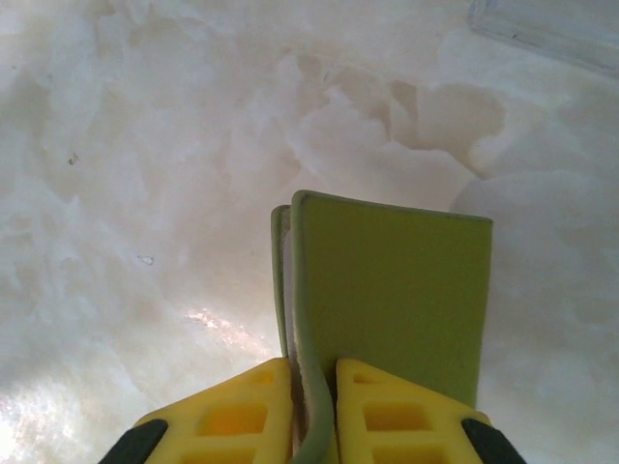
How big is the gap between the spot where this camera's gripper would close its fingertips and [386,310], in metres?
0.028

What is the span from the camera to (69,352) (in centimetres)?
17.1

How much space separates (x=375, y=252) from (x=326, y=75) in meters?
0.073

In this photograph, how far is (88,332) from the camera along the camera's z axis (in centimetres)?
16.8

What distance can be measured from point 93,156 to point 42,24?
65 mm

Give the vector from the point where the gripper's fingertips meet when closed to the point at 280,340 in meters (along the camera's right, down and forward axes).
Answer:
(-0.011, 0.003, 0.046)

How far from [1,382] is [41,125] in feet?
0.405

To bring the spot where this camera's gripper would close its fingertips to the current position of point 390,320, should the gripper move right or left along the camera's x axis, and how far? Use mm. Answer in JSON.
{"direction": "right", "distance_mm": 22}

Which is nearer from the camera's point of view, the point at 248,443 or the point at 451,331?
the point at 248,443

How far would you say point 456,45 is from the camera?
0.129 metres

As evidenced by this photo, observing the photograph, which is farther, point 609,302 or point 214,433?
point 609,302

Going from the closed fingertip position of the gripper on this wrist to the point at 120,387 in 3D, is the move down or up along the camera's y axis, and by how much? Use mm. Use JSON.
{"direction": "down", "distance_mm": 31}

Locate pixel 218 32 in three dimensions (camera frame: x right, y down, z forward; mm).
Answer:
(-36, -80, 149)

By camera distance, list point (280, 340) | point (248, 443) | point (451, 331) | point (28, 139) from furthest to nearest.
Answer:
point (28, 139), point (280, 340), point (451, 331), point (248, 443)

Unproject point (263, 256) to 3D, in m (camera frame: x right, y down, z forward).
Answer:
(-0.018, 0.008, 0.148)

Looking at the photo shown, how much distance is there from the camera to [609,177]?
4.70 inches

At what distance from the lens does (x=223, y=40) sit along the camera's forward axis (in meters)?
0.149

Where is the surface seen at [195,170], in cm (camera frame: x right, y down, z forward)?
(-4.6, -2.6, 15.3)

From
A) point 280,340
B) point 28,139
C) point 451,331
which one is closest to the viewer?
point 451,331

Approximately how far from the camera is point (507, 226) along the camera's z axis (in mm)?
127

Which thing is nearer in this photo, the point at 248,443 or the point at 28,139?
the point at 248,443

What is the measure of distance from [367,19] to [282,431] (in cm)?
13.4

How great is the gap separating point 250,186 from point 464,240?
0.080 metres

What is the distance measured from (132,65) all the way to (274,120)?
68 mm

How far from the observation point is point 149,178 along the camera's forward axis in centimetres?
15.8

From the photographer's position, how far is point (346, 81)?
5.43 inches

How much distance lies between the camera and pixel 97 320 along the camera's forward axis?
16.7 cm
